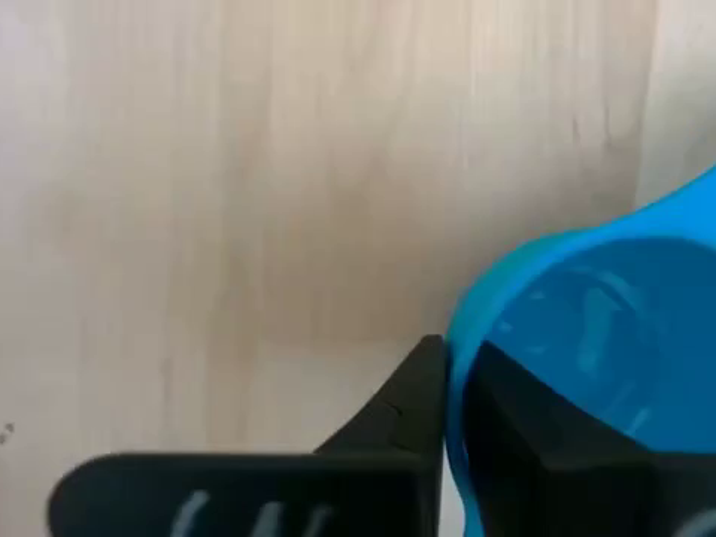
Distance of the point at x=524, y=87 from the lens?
11.9 cm from the camera.
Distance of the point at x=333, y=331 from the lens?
12.6 cm from the camera.
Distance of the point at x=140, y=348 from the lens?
12.7 cm from the camera.
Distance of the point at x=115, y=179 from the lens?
12.2 cm from the camera.
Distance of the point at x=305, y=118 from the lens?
12.0 cm from the camera.
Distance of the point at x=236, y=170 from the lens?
12.1 cm from the camera.
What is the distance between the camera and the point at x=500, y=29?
Looks like 11.7 cm.
